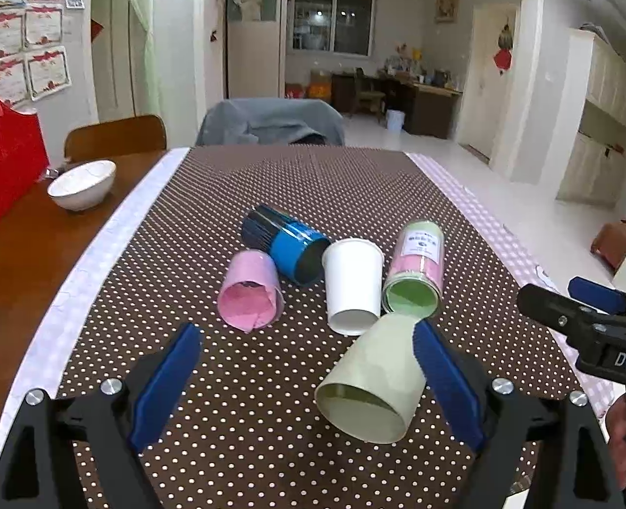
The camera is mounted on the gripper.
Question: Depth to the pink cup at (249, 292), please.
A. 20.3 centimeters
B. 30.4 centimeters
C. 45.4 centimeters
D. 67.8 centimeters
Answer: B

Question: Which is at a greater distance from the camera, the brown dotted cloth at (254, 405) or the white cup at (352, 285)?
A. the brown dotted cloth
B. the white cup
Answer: B

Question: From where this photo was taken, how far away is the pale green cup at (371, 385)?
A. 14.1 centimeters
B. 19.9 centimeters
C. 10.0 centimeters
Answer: B

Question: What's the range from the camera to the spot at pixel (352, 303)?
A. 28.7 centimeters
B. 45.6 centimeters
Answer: A

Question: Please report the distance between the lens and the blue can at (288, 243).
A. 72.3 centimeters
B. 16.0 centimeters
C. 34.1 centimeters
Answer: C

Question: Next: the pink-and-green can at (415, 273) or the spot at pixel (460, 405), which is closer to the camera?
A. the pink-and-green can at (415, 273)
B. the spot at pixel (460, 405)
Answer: B

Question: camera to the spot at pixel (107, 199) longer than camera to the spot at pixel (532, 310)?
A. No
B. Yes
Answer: B

